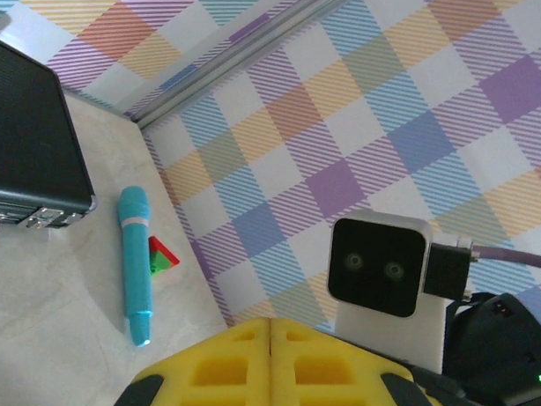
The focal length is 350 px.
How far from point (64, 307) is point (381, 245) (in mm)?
352

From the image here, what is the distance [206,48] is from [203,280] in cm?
45.2

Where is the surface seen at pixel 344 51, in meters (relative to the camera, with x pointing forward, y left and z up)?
(0.679, -0.146, 0.296)

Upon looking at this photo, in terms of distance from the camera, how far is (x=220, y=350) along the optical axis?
72 millimetres

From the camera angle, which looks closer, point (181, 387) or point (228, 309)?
point (181, 387)

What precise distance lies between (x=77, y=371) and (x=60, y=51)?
0.453 metres

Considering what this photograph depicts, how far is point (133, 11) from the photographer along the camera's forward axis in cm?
52.1

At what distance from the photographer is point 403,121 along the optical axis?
647 mm

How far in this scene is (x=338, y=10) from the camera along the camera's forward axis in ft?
2.241

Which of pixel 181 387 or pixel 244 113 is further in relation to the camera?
pixel 244 113

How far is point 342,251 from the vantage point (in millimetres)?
163

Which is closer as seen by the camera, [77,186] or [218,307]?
[77,186]

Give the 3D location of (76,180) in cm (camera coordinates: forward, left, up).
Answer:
(37.7, 21.4, 2.4)

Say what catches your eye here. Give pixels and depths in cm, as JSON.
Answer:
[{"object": "red-green block", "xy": [162, 257], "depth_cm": 51.4}, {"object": "teal pen", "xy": [136, 264], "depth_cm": 46.0}]

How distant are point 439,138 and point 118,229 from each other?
0.566 m

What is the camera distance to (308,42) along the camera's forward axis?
69.7cm

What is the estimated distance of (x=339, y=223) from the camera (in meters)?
0.163

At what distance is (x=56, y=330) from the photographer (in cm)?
34.1
